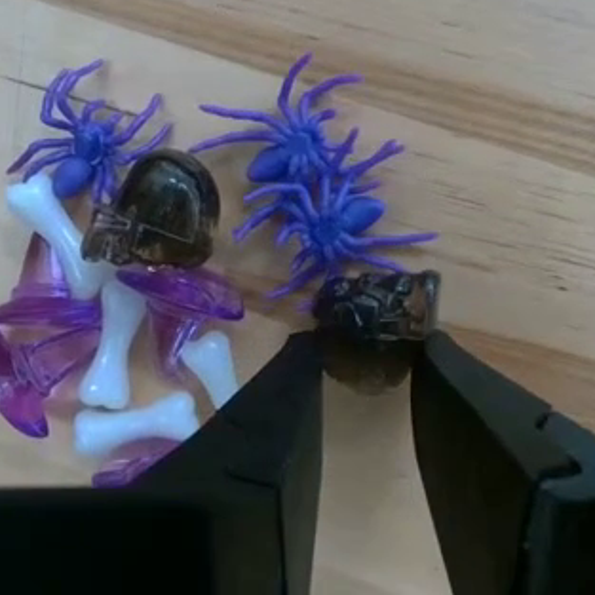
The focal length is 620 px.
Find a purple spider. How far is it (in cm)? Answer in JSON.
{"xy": [297, 156], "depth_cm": 11.1}
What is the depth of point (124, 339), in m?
0.117
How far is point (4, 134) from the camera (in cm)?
12.0
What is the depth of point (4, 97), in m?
0.119
